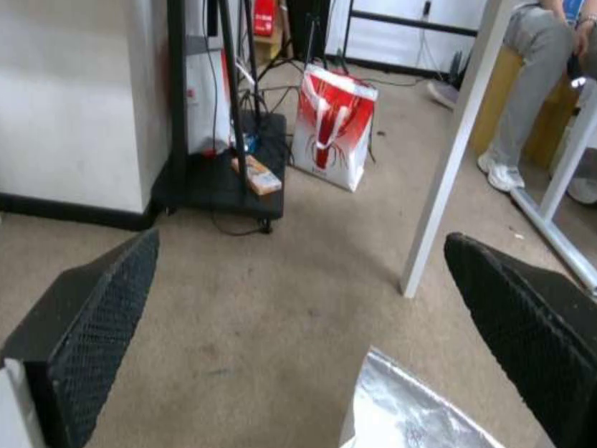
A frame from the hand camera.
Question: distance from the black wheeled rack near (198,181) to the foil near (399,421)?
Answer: 86.6 cm.

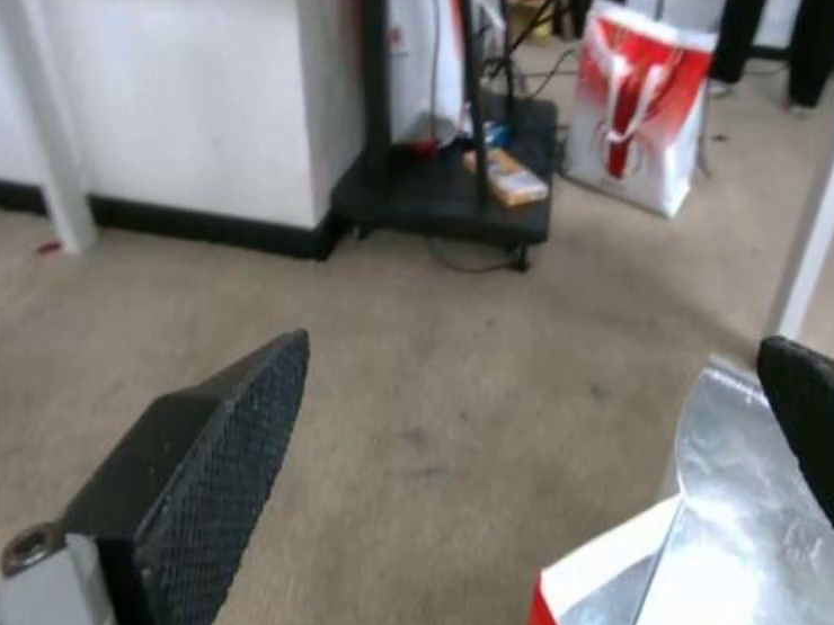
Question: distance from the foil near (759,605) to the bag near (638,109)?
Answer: 97.9 cm.

